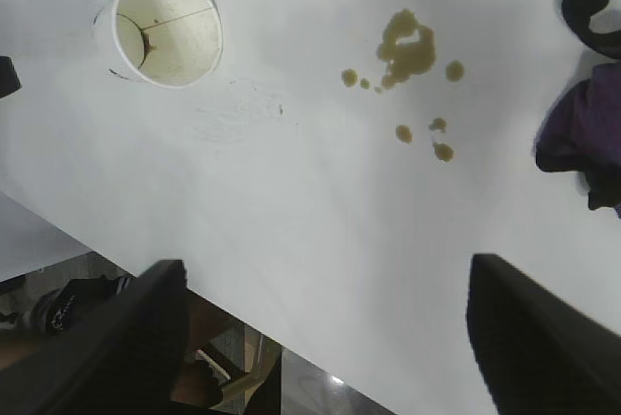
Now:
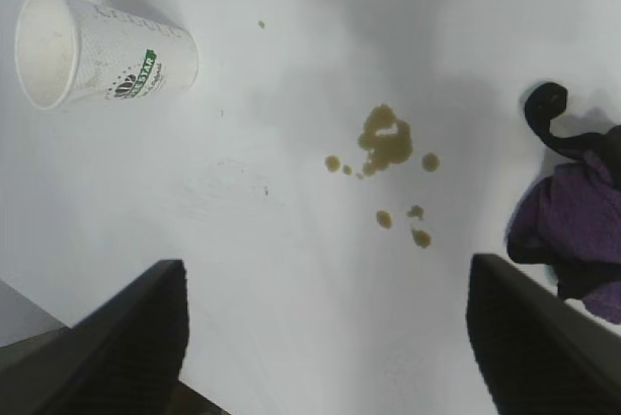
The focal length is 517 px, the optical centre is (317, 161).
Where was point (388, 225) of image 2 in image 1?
[408, 140]
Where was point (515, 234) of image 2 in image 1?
[544, 144]
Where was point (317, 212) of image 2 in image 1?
[334, 129]
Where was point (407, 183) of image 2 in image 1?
[429, 94]
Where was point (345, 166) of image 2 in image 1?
[363, 80]
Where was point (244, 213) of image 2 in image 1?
[259, 133]
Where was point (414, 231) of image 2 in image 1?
[436, 145]
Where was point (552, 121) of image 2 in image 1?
[592, 17]
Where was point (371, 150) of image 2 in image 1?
[390, 61]
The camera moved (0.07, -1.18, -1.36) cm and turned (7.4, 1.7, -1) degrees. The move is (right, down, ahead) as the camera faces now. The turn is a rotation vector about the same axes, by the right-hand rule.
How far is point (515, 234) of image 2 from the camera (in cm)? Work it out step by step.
In image 1: (544, 144)
Lens distortion: small
Corrected for the turn = (544, 144) rotated by (-7.4, -1.7, 1) degrees = (527, 215)
Parallax in y = 215 − 234 = -19 px
Pixels from centre = 215 − 161 = 54 px
Depth = (focal length × move down − pixels from centre × move ahead) ÷ parallax = (517 × (-1.18) − 54 × (-1.36)) ÷ (-19) = (-610.06 − (-73.44)) ÷ (-19) = -536.62 ÷ (-19) = 28.2 cm
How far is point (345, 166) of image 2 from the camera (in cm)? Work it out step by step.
In image 1: (363, 80)
Lens distortion: small
Corrected for the turn = (363, 80) rotated by (-7.4, -1.7, 1) degrees = (348, 148)
Parallax in y = 148 − 166 = -18 px
Pixels from centre = 148 − 161 = -13 px
Depth = (focal length × move down − pixels from centre × move ahead) ÷ parallax = (517 × (-1.18) − (-13) × (-1.36)) ÷ (-18) = (-610.06 − 17.68) ÷ (-18) = -627.74 ÷ (-18) = 34.9 cm
